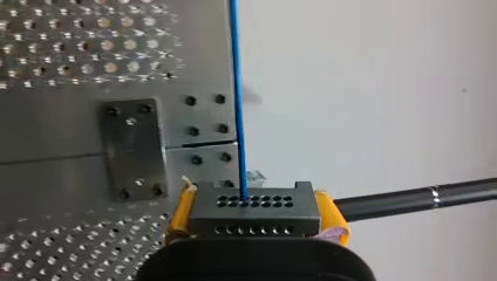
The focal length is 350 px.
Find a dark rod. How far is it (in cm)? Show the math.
Position in the image: (422, 196)
Edges: (415, 189), (418, 211)
Span in the image = √((418 - 415)² + (211 - 189)²) = 22 px
Real span ≈ 2.8 cm
Distance = focal length · real span / span in the image = 350 · 2.8 / 22 = 44.5 cm
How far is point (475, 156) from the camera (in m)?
0.459
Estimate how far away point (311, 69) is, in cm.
38.9
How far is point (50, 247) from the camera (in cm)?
34.5
